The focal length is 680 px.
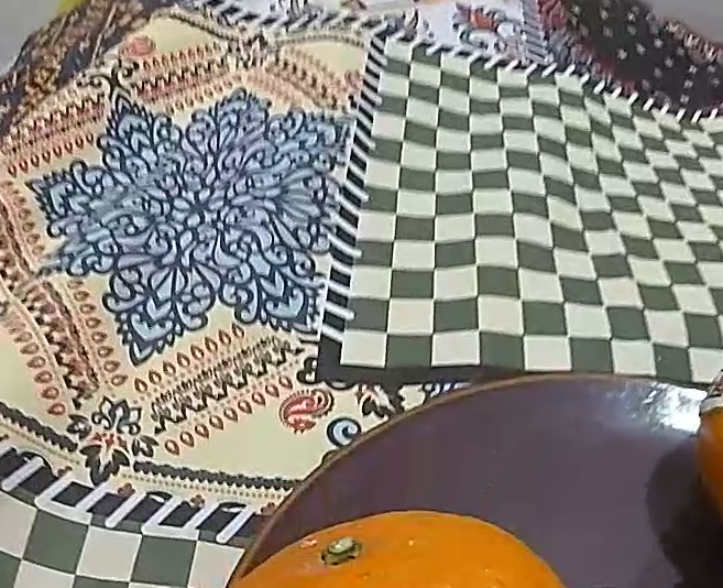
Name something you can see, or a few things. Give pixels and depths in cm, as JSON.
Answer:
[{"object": "patchwork patterned cloth", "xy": [556, 214], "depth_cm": 25.6}, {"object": "dark round plate", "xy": [534, 445], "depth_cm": 17.3}]

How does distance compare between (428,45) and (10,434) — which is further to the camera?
(428,45)

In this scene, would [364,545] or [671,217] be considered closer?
[364,545]

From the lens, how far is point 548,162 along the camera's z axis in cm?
27.8

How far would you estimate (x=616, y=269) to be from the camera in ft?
0.78

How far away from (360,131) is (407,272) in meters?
0.08

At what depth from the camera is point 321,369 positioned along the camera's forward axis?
0.688 ft

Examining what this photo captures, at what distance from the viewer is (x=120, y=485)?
0.17 meters

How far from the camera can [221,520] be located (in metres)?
0.17

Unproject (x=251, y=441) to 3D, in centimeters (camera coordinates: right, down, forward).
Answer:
(-3.2, 4.1, 18.9)

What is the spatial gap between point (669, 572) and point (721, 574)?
15mm

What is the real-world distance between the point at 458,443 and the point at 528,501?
0.03 meters

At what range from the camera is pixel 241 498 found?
17.3cm

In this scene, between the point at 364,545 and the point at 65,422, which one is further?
the point at 65,422

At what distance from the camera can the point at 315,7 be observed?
1.081 ft

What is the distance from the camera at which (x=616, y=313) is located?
0.727ft

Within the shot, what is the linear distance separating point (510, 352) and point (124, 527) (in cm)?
12.7

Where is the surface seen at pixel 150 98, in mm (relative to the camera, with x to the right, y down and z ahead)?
(-92, -89, 280)
